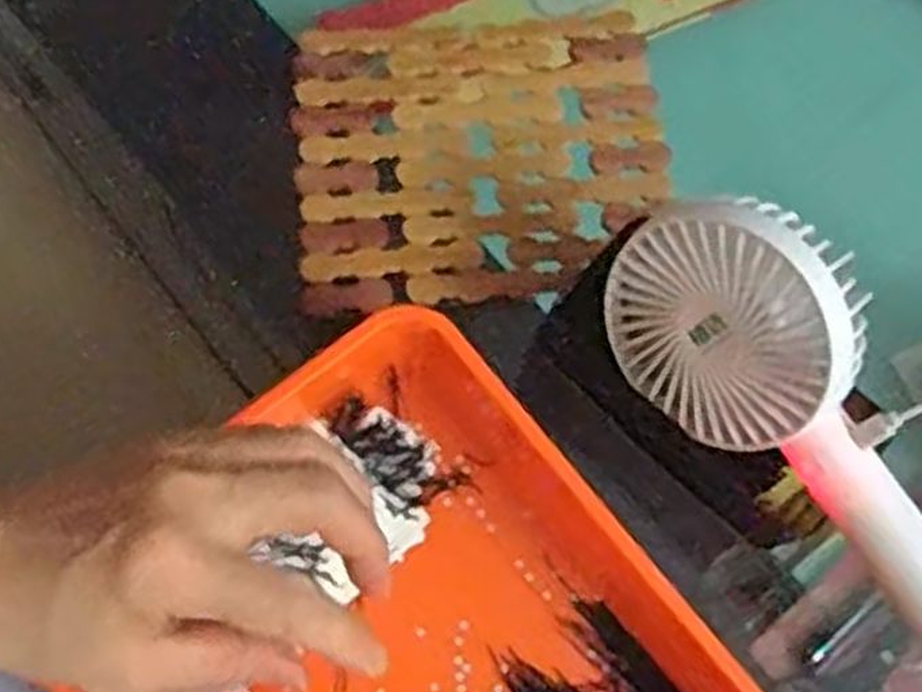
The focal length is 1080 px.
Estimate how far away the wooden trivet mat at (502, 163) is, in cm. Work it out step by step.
Edge pixels: (297, 163), (670, 163)
Physical size ≈ 19.4 cm
Size in pixels = 670 - 297 = 373 px
Distance from the camera = focal length × physical size / size in pixels = 1080 × 19.4 / 373 = 56.2 cm
